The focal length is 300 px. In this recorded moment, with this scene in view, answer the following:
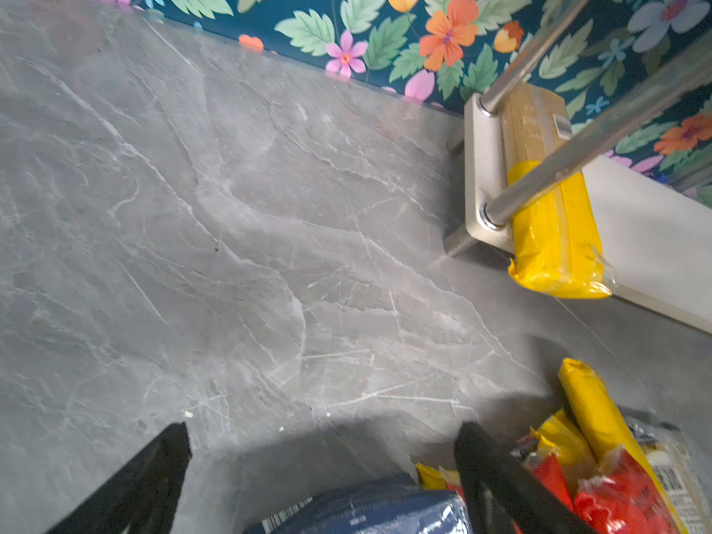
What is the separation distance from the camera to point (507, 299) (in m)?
0.370

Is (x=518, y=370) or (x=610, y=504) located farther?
(x=518, y=370)

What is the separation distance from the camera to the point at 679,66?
189mm

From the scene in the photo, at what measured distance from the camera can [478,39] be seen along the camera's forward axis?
42.1 centimetres

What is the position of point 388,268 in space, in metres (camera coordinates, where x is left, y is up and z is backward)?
(-0.032, -0.002, -0.323)

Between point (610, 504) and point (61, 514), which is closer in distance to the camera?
point (61, 514)

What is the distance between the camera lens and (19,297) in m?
0.195

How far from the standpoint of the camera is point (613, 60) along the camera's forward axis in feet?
1.514

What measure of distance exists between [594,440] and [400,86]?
18.30 inches

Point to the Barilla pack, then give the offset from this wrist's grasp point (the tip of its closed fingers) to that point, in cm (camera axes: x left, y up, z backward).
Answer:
(368, 508), offset (-1.6, -8.4, -8.4)

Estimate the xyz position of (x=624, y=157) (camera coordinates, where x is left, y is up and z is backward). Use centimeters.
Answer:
(-50.9, 19.6, -62.4)

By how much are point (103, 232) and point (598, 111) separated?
711mm

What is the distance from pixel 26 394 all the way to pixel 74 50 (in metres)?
0.316

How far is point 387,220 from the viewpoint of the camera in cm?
34.8

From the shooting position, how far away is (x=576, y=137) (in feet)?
0.769

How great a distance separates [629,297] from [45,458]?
1.780 ft

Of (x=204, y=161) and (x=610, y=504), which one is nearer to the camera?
(x=610, y=504)

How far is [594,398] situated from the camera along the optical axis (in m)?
0.296
